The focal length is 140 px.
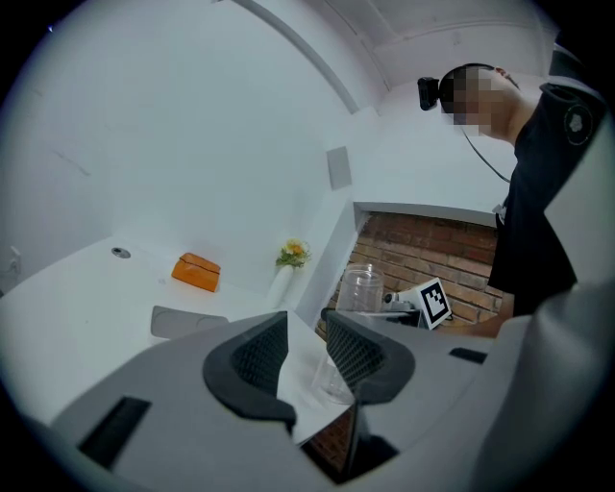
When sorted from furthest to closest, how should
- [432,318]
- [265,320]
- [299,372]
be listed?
[299,372] → [432,318] → [265,320]

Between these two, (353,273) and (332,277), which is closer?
(353,273)

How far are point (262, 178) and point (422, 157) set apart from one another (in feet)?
2.640

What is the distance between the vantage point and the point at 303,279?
712mm

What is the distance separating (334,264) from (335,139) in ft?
2.439

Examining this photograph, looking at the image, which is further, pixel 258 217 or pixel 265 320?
pixel 258 217

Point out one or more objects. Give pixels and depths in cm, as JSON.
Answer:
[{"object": "cup", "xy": [363, 289], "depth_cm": 19.9}]

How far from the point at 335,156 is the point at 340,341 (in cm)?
87.6

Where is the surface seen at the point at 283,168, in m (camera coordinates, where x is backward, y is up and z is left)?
(-0.638, 0.362, 0.114)

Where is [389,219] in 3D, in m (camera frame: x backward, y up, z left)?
(-0.742, 0.141, -0.456)

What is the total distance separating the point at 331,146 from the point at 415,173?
48.7 cm

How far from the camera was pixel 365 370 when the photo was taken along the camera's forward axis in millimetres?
59

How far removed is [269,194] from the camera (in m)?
0.624

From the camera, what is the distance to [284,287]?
1.967ft

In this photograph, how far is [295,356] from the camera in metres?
0.349

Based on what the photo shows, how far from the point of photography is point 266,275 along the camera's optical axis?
0.687m

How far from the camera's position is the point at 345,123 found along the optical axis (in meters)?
0.788

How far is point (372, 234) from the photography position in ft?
2.566
